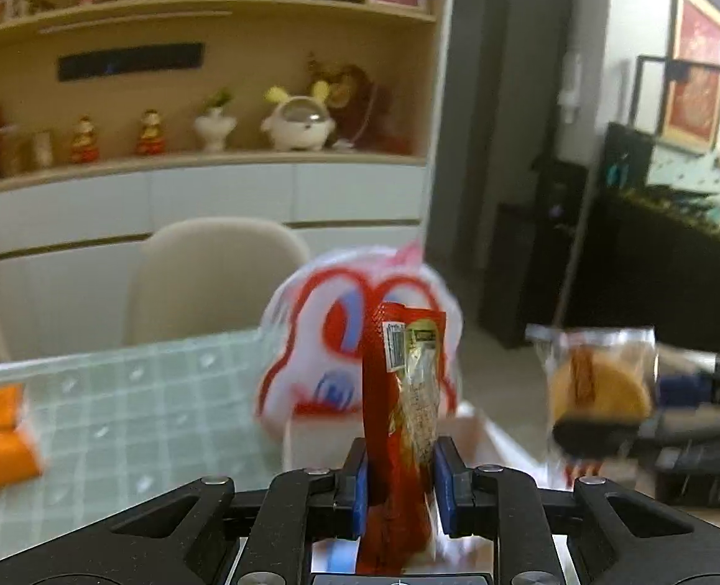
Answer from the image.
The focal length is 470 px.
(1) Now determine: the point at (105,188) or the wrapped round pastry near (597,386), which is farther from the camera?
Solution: point at (105,188)
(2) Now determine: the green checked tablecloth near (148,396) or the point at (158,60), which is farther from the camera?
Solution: point at (158,60)
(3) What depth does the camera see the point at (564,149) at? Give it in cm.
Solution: 215.6
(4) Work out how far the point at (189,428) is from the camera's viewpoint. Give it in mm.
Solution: 488
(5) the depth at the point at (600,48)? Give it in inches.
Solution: 71.6
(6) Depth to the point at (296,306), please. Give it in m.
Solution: 0.427
